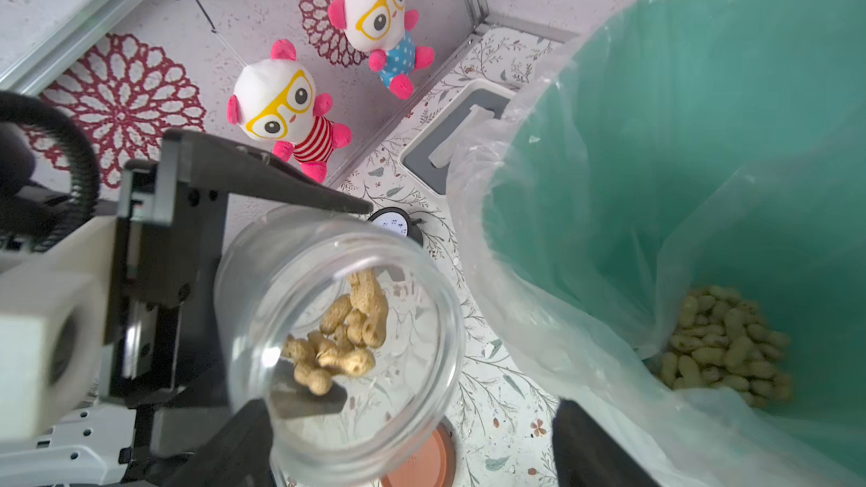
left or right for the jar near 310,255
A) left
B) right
A) left
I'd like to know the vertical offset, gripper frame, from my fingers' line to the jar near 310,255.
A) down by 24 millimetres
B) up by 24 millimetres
B) up by 24 millimetres
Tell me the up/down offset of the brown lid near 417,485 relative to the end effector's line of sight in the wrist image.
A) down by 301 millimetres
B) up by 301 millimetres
A) down by 301 millimetres
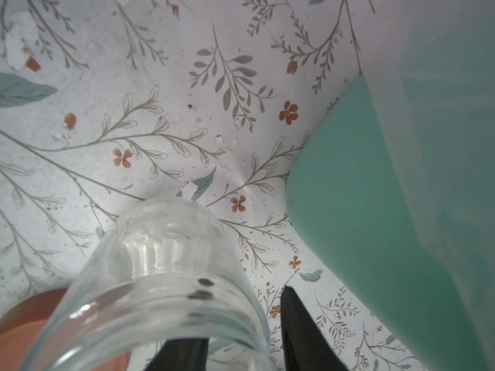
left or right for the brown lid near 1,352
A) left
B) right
A) left
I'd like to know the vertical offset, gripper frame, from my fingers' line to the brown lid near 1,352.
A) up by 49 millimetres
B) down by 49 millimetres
B) down by 49 millimetres
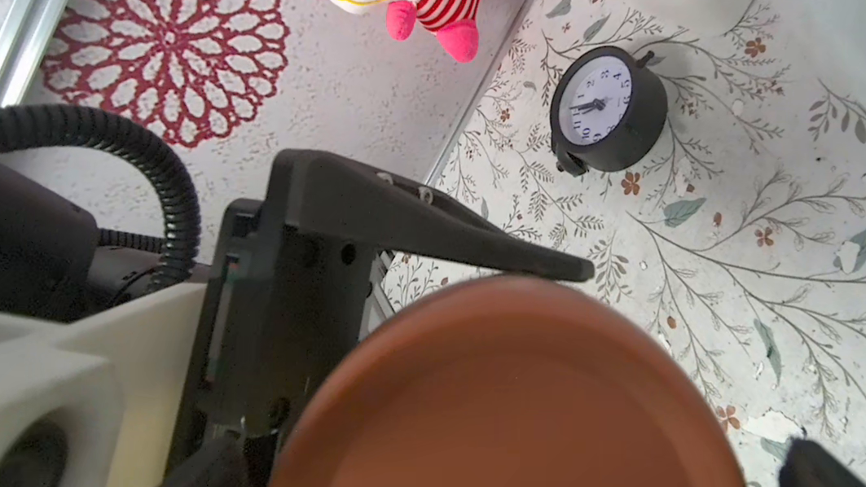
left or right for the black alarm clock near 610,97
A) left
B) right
B) right
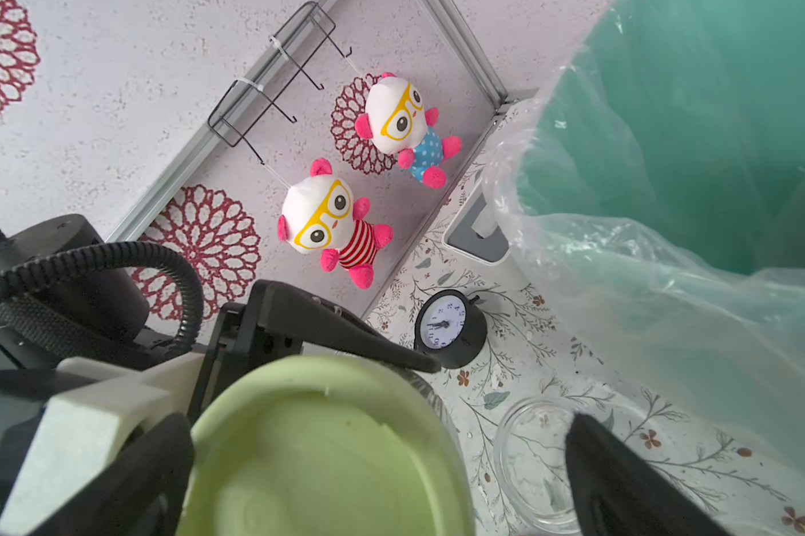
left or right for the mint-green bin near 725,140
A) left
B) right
B) right
